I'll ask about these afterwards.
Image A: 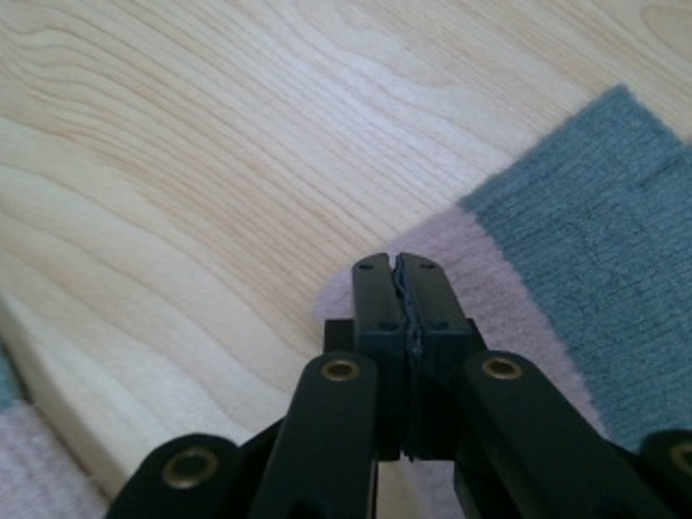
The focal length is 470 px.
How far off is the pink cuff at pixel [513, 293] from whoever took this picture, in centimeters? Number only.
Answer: 14.1
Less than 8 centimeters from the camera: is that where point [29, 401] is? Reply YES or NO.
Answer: NO
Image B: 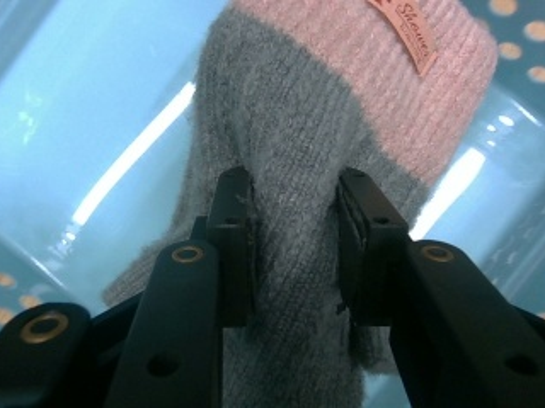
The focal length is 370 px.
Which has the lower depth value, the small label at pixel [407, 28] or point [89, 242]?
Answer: small label at pixel [407, 28]
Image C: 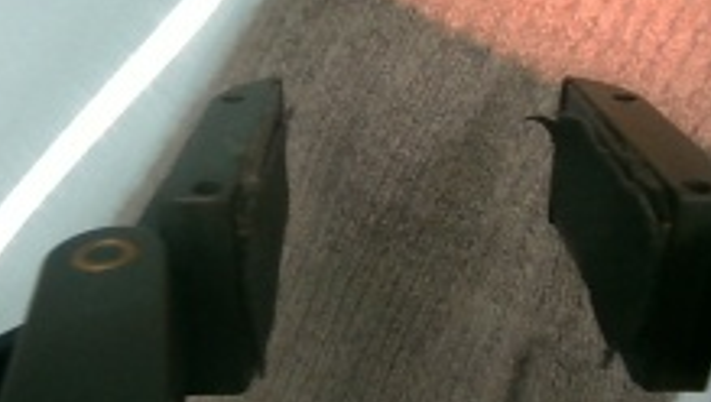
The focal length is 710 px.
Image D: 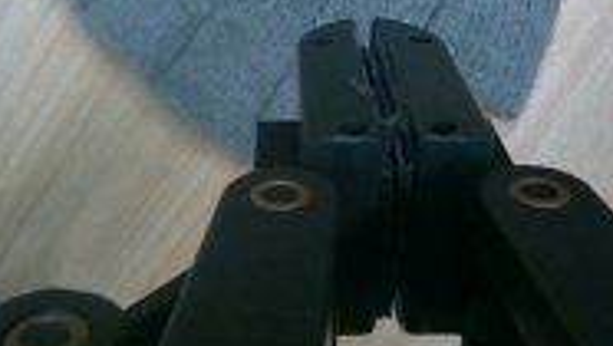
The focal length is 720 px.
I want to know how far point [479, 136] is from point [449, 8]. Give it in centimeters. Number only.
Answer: 9.6
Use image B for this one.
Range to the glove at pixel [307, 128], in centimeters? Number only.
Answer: 10.2
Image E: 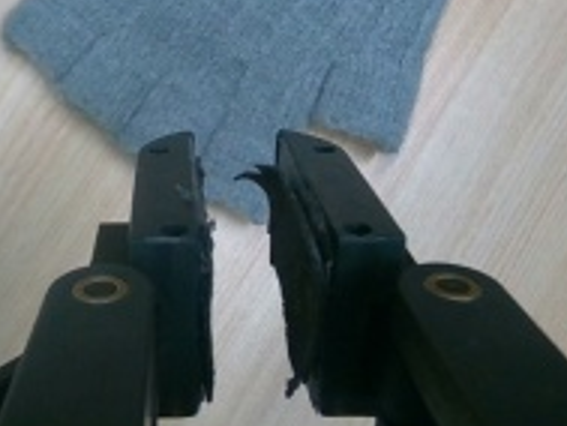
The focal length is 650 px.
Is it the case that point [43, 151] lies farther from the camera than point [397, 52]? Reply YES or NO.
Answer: NO
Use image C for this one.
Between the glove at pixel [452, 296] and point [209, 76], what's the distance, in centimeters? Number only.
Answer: 6.7
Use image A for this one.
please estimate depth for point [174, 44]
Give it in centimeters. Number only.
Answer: 17.0
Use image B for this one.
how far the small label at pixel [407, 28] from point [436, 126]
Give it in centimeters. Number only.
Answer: 3.3
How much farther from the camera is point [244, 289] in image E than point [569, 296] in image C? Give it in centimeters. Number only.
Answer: 5.6
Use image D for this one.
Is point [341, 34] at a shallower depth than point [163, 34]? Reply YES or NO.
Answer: YES
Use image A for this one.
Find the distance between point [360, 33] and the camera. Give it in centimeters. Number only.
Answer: 16.4
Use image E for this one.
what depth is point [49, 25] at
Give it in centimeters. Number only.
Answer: 17.6
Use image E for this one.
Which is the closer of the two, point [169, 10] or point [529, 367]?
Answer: point [529, 367]
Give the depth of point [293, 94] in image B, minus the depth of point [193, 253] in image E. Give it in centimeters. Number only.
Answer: 2.1
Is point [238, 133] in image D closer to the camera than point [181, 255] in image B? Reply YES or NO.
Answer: NO
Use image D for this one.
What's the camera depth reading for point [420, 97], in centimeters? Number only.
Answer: 9.0
